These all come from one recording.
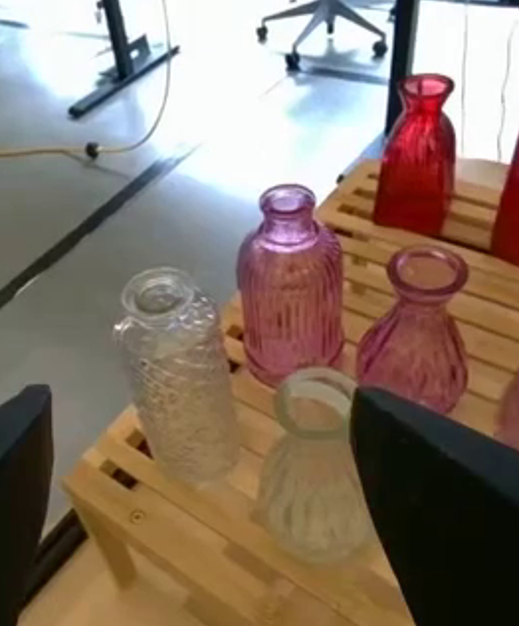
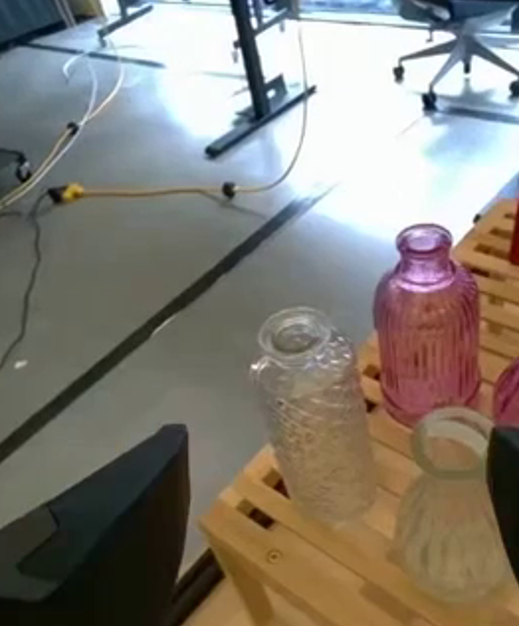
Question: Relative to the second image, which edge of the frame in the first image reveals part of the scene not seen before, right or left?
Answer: Right.

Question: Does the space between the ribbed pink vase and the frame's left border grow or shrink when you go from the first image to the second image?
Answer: Grow.

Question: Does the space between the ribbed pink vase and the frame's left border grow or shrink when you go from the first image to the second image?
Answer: Grow.

